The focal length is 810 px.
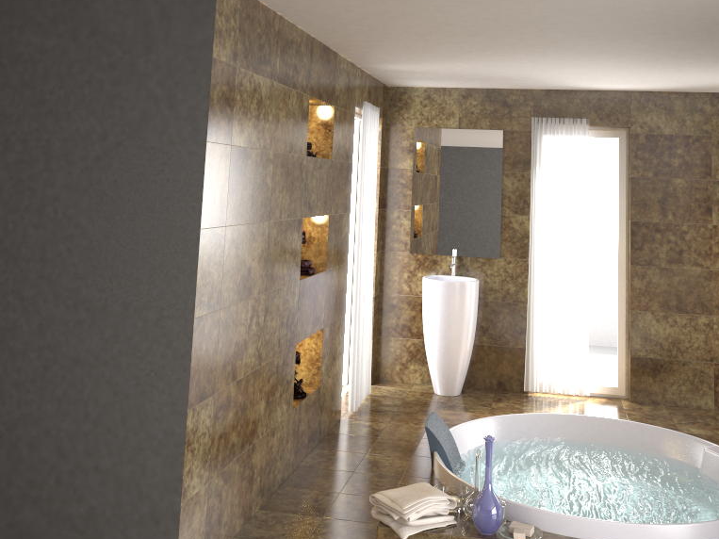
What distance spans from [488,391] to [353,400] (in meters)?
1.37

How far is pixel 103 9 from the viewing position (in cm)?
344

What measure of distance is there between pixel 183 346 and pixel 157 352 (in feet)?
0.37

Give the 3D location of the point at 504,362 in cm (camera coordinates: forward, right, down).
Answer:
(702, 120, 74)

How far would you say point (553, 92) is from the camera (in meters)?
6.71

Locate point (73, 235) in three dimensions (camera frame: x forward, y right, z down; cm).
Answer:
(354, -120, -15)

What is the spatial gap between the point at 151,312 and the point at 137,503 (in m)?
0.74

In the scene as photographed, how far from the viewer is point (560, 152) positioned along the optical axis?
22.1ft

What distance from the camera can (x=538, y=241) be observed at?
6829 millimetres

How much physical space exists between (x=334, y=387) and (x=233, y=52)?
9.60ft

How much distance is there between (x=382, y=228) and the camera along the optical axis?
714 cm

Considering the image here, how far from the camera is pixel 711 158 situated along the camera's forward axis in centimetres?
649

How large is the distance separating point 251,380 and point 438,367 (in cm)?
282

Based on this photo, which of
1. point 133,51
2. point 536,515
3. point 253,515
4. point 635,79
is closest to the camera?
point 133,51

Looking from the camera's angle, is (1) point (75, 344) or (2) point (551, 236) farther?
(2) point (551, 236)

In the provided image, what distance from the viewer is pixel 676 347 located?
670 centimetres

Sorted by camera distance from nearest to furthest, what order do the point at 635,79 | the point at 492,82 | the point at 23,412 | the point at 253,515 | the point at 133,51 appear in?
the point at 133,51 < the point at 23,412 < the point at 253,515 < the point at 635,79 < the point at 492,82

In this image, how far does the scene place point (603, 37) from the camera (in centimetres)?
430

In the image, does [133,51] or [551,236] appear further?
[551,236]

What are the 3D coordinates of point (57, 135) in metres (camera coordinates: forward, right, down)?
(3.53, -1.30, -0.57)

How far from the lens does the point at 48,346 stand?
11.8 feet

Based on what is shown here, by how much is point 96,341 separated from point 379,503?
148 cm

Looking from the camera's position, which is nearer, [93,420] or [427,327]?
[93,420]
